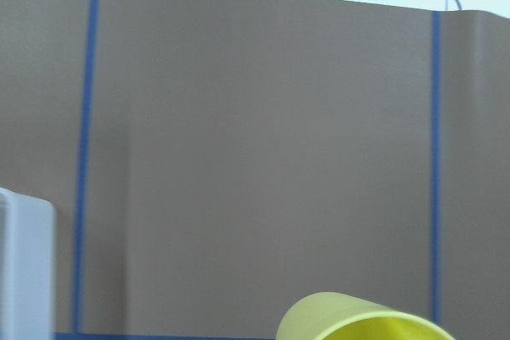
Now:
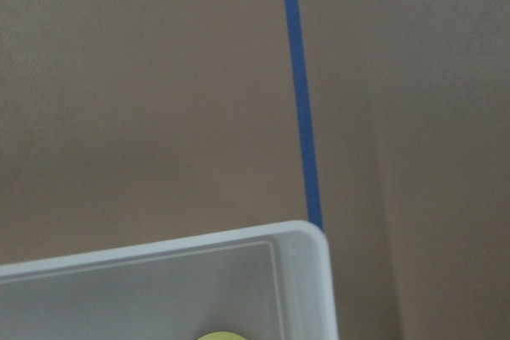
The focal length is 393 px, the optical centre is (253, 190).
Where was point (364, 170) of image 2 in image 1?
[101, 167]
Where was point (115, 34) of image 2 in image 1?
out of view
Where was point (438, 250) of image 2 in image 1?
[139, 228]
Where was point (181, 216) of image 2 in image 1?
out of view
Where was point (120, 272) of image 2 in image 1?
out of view
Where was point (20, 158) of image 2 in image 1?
out of view
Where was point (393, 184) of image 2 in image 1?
[119, 180]
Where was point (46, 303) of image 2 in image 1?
out of view
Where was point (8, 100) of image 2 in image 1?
out of view
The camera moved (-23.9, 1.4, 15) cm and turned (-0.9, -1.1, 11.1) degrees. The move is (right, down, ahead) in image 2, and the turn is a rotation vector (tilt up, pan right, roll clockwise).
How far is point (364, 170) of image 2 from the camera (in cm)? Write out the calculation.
Match in image 1: (101, 167)
Lens distortion: small
Corrected for the turn = (101, 167) rotated by (0.9, 1.1, -11.1) degrees = (107, 190)
Shift in x = 107 - 364 = -257 px
Pixels from centre = 107 - 253 = -146 px
Depth = (focal length * move right - pixels from centre * move ahead) / shift = (393 * (-23.9) - (-146) * 15) / (-257) = (-9392.7 - (-2190)) / (-257) = -7202.7 / (-257) = 28.0 cm
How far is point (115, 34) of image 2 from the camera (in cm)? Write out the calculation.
Match in image 1: out of view, so can't triangulate
Estimated depth ≈ 27.6 cm
